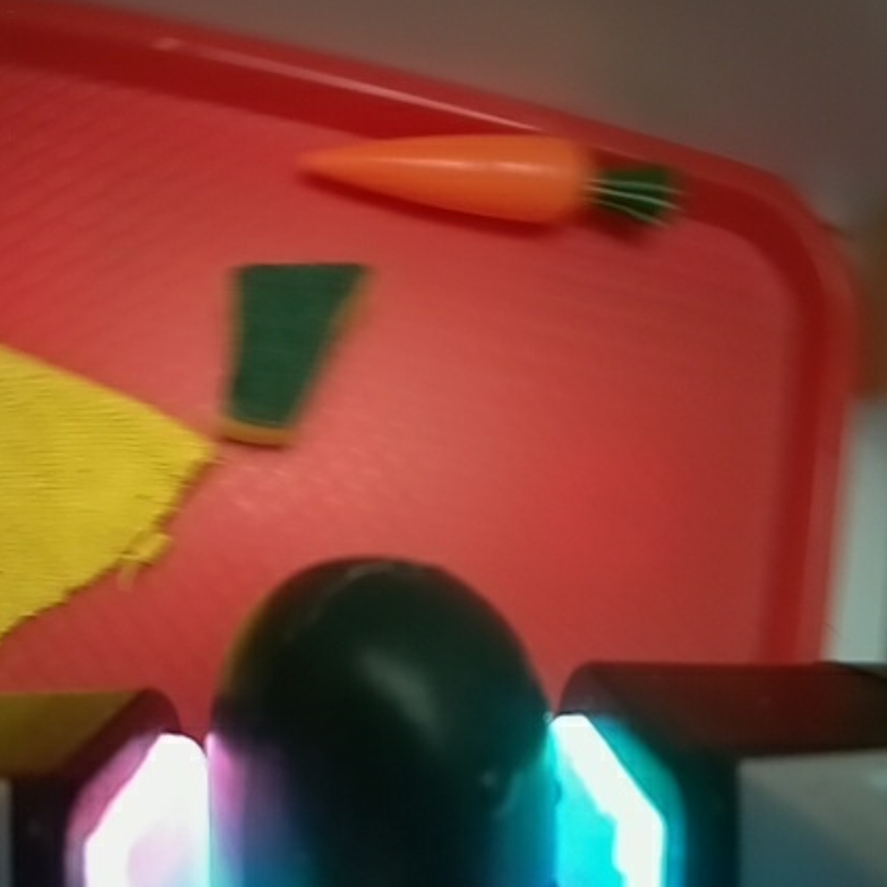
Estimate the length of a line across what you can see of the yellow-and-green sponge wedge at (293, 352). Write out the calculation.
Real size: about 5.4 cm
Opposite edges: (288, 427), (300, 265)
Size in the image = sqrt((300 - 288)^2 + (427 - 265)^2) = 162 px
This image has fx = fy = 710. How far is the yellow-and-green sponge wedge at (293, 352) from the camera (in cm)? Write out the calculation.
Depth = focal length * real size / size in the image = 710 * 5.4 / 162 = 23.7 cm
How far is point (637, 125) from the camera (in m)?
0.238
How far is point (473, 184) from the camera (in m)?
0.231
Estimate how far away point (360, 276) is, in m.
0.236
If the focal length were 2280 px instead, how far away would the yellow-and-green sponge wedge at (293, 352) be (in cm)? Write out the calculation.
Depth = focal length * real size / size in the image = 2280 * 5.4 / 162 = 76.0 cm
